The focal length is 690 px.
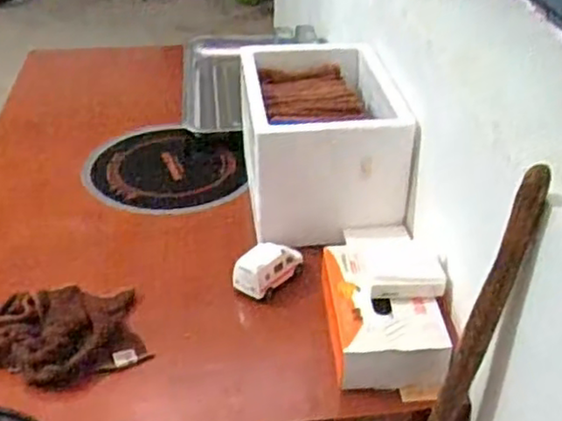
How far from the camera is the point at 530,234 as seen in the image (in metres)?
0.625

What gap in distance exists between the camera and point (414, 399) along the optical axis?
825mm

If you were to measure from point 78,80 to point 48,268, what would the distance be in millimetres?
747

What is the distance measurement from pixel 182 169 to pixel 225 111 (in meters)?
0.242

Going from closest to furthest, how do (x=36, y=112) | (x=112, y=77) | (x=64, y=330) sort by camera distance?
(x=64, y=330) < (x=36, y=112) < (x=112, y=77)

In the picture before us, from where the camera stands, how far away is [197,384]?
87.7cm

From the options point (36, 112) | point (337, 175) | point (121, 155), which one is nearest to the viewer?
point (337, 175)

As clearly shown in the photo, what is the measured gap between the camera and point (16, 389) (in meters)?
0.824

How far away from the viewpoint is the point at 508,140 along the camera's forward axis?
2.292 ft

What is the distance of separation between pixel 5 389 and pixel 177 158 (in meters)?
0.559

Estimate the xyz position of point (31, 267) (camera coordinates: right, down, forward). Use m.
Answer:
(-0.363, 0.083, 1.024)

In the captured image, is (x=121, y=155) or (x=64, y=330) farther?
(x=121, y=155)

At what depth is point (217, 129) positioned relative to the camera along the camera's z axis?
1.369 meters

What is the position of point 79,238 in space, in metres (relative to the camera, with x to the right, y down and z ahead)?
(-0.309, 0.044, 1.078)

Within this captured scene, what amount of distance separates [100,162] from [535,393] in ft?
2.948

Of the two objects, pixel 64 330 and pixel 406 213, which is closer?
pixel 64 330

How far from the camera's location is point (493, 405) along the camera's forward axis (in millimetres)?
746

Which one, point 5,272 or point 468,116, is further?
point 5,272

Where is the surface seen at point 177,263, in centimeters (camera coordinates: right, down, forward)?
(-15.7, 8.1, 106.5)

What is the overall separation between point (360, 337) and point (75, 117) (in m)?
0.932

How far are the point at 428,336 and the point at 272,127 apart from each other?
13.80 inches

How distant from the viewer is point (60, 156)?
1.310 meters

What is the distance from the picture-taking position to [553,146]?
69.5cm
